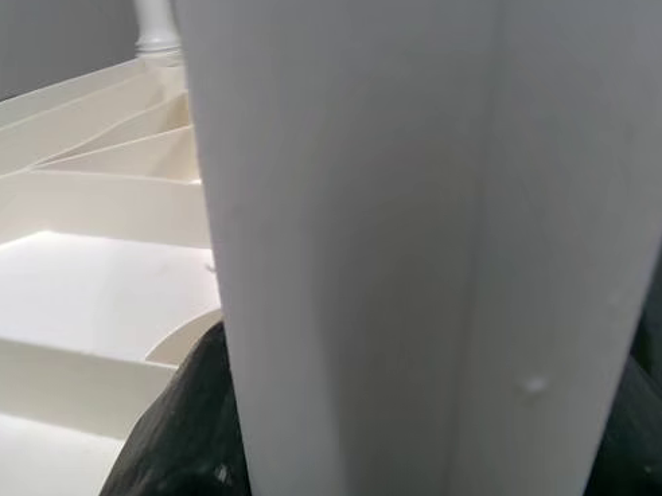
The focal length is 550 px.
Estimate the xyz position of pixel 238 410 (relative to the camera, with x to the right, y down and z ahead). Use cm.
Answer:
(-1.0, 1.8, 6.1)

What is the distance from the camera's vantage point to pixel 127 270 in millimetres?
239

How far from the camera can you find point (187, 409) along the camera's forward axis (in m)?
0.061

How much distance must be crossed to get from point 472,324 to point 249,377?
0.024 meters

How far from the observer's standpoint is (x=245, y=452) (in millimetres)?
60

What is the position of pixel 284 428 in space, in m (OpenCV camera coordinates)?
(-0.005, 0.018, 0.056)

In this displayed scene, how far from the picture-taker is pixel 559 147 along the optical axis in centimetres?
4.7

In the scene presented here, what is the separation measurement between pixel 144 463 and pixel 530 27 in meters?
0.055

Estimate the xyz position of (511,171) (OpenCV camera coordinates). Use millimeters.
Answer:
(16, -7, 48)

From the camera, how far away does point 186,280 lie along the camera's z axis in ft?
0.754

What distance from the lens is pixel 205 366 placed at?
0.216 ft

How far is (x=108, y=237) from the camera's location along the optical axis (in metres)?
0.269

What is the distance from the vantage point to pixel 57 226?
0.912ft

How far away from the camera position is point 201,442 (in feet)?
0.190
